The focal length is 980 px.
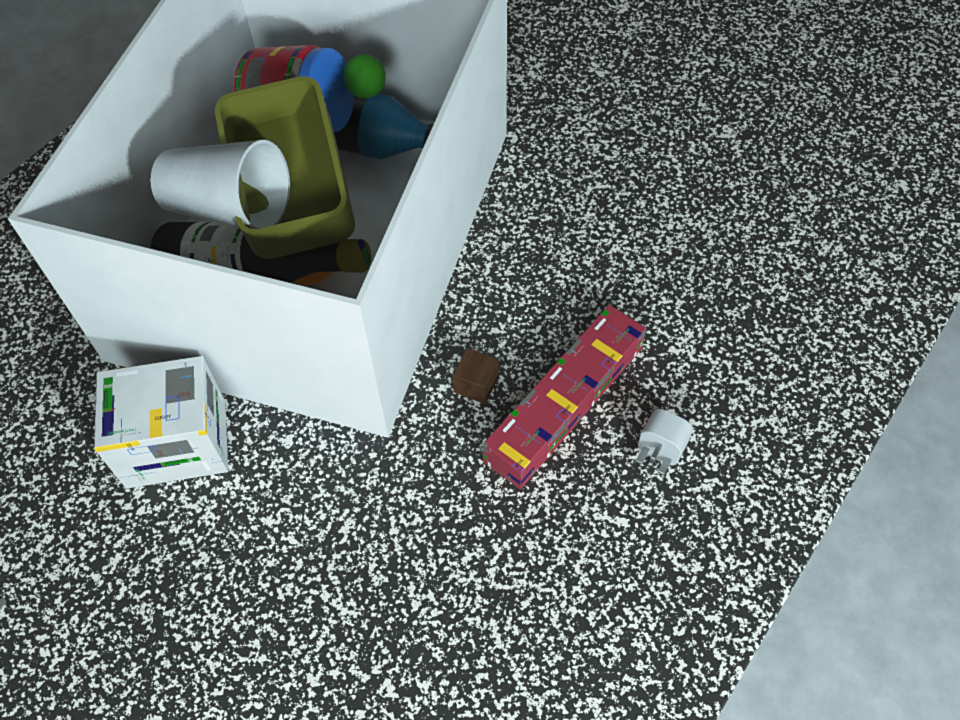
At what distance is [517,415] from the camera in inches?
35.03

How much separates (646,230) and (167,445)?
533 mm

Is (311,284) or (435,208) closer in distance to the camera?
(435,208)

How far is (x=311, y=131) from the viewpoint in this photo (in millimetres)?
914

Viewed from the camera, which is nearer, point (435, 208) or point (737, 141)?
point (435, 208)

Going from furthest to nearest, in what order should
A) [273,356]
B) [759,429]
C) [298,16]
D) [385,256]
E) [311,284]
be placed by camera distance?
[298,16] > [311,284] > [759,429] > [273,356] > [385,256]

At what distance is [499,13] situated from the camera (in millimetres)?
943

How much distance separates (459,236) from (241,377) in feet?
0.873

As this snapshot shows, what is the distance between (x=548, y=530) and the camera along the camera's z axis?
0.874 metres

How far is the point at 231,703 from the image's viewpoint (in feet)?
2.631

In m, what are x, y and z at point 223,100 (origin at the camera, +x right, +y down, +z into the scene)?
(-0.227, -0.230, 0.871)

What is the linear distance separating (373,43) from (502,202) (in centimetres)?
21.9

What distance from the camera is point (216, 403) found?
90.3cm

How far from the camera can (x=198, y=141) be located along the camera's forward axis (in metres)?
1.042

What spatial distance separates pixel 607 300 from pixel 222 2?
1.654 feet

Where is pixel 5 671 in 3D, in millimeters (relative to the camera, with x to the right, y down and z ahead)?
(-395, 259, 819)

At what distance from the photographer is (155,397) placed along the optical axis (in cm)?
85.4
